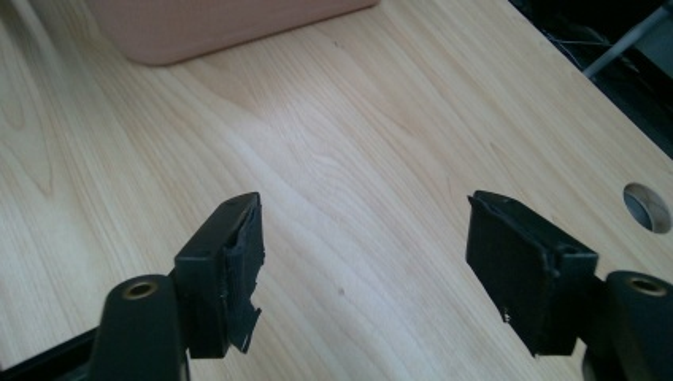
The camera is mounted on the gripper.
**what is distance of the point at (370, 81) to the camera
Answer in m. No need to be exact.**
Estimated at 0.29 m.

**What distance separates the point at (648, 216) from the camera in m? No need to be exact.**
0.31 m from the camera.

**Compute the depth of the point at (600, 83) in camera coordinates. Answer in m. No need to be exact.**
I'd estimate 1.55 m.

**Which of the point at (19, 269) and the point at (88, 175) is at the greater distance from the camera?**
The point at (88, 175), by depth.

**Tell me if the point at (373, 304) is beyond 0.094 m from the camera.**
yep

